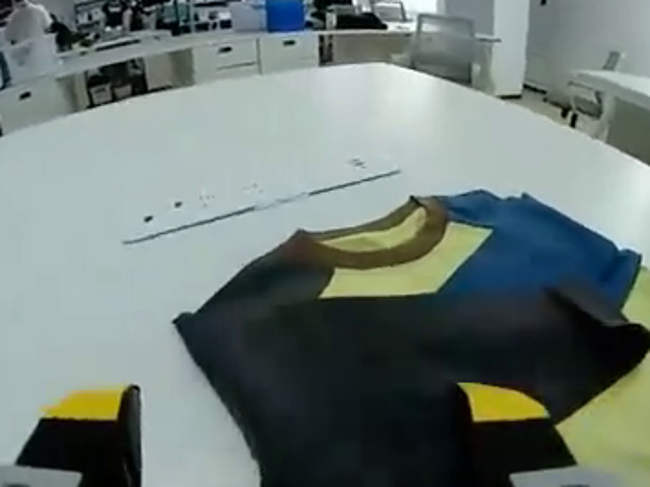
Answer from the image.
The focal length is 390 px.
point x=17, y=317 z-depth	22.3cm
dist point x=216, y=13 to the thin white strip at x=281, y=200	550.0cm
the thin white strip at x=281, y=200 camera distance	35.7cm
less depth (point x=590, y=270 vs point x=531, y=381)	Point x=531, y=381
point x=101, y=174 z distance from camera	42.0cm
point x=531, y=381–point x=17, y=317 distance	35.5cm
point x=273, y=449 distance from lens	16.0cm
